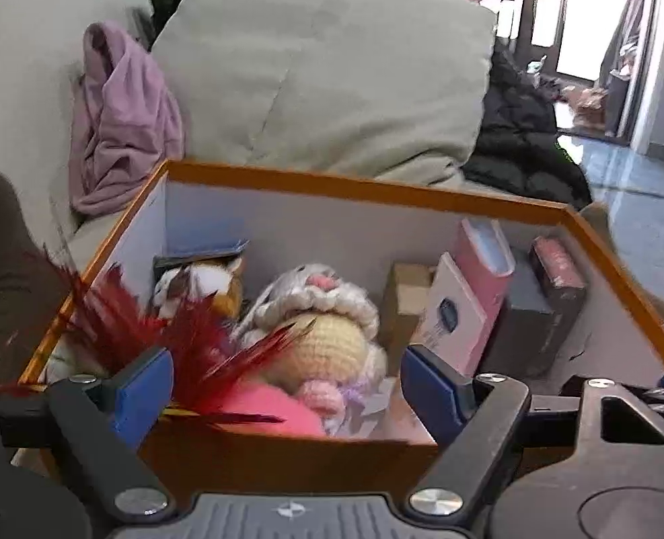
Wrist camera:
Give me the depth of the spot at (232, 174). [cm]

31.9 centimetres

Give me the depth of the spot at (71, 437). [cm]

7.1 centimetres

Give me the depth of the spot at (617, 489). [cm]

5.9 centimetres

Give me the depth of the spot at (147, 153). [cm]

49.2 centimetres

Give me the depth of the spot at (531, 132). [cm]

67.3 centimetres

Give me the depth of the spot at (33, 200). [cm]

42.2 centimetres

